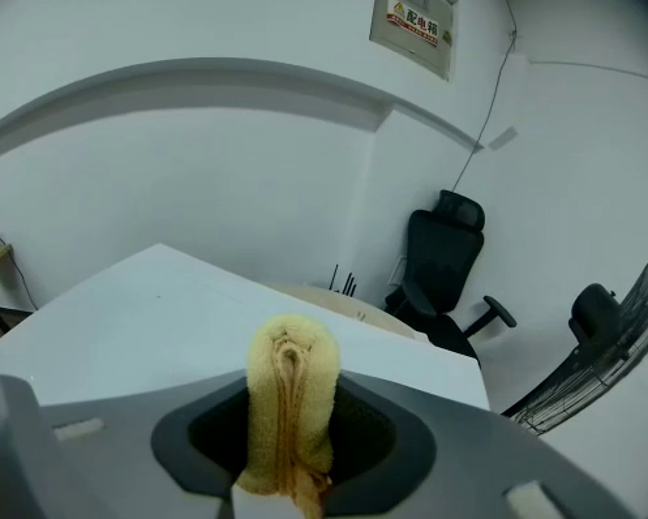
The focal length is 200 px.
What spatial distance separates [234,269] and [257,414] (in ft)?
3.606

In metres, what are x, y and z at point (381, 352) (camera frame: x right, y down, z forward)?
(0.054, 0.084, 0.169)

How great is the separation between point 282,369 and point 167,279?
7.89 inches

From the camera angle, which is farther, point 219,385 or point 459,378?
point 459,378

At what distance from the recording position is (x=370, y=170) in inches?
38.62

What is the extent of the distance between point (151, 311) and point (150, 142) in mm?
944

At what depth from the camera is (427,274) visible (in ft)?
3.607

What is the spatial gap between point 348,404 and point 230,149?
978 millimetres

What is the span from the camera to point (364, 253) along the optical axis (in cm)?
114.6

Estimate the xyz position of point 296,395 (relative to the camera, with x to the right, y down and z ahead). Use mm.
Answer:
(-10, 58, 72)

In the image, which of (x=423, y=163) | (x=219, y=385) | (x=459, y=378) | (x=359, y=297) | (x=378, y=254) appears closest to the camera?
(x=219, y=385)

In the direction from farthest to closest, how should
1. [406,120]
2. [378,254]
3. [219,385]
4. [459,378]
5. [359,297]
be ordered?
1. [359,297]
2. [378,254]
3. [406,120]
4. [459,378]
5. [219,385]

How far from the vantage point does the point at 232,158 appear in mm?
783

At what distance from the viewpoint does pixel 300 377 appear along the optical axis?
74mm

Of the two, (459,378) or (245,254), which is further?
(245,254)

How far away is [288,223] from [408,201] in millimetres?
657

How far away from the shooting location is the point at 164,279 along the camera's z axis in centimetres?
18.5

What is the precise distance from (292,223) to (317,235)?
0.158 m

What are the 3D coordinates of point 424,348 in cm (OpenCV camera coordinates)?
(10.4, 8.8, 18.1)

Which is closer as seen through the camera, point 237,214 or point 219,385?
point 219,385

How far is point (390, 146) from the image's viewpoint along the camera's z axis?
88.4cm

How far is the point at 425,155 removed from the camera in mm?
936

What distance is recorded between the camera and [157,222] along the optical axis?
0.782m
